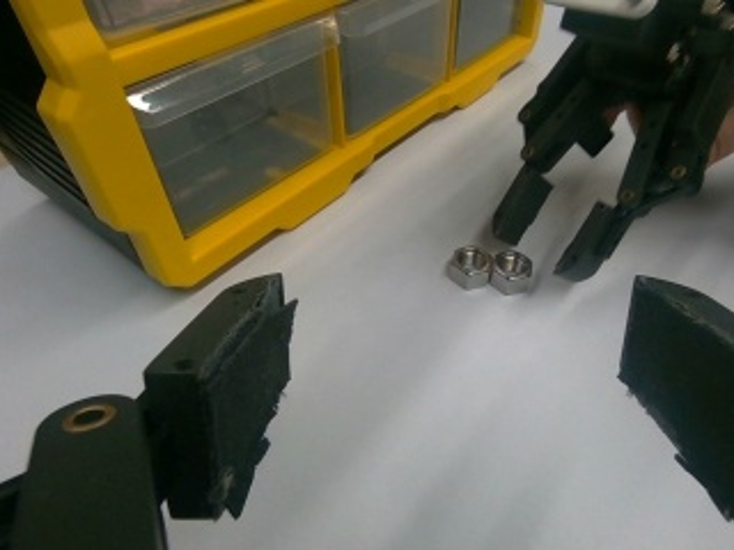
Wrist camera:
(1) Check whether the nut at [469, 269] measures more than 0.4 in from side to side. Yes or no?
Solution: Yes.
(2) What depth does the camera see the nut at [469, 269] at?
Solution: 10.3 in.
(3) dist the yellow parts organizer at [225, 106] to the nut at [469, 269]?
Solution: 5.6 in.
